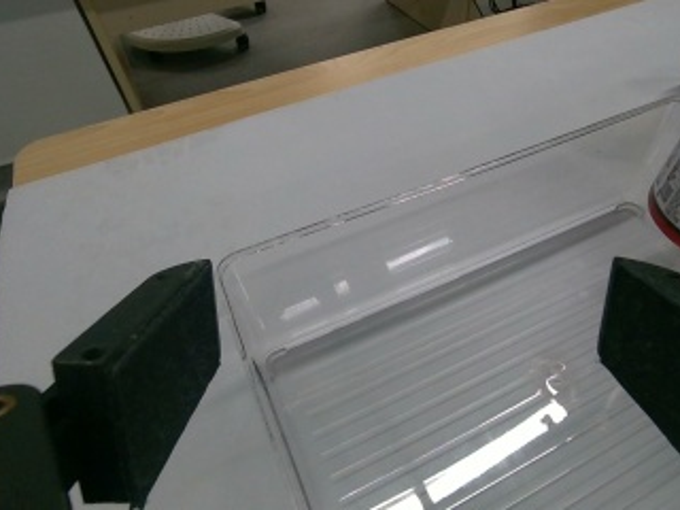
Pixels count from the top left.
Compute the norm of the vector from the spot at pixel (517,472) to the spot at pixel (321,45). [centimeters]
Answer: About 183.4 cm
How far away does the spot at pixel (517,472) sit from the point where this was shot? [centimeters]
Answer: About 19.3 cm
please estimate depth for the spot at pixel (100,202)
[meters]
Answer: About 0.335 m
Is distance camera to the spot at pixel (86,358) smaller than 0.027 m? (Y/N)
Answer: N
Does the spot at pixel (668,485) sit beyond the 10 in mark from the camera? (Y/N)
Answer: N
